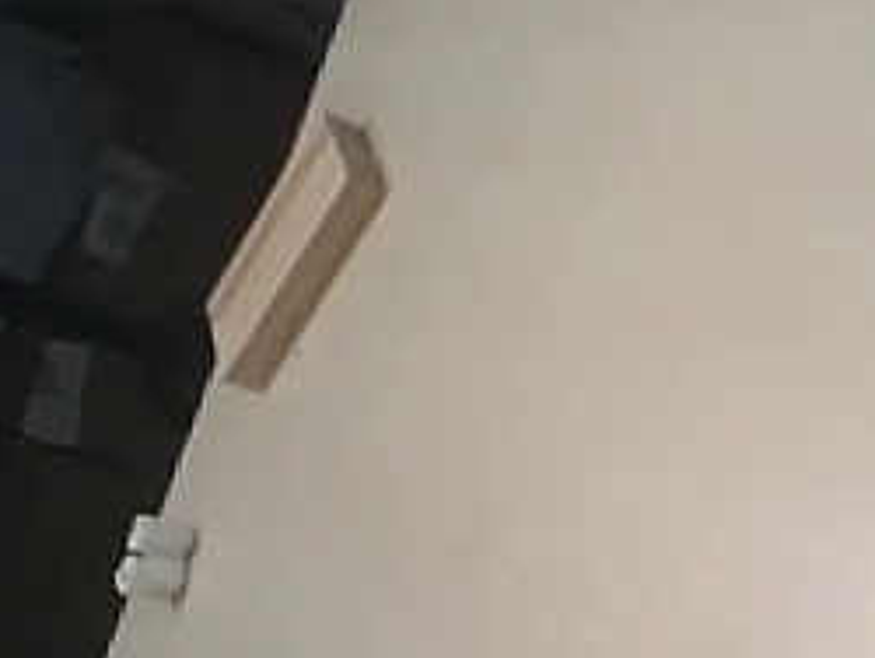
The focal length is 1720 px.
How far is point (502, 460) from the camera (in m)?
0.561
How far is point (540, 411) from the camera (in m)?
0.549
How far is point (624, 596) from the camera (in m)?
0.485
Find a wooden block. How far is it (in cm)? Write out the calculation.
Position in the image: (327, 197)
Edges: (226, 380), (360, 130)
Apparent size = √((360 - 226)² + (380 - 130)²) = 284 px
Actual size ≈ 12.1 cm
Distance = focal length · actual size / apparent size = 1720 · 12.1 / 284 = 73.3 cm
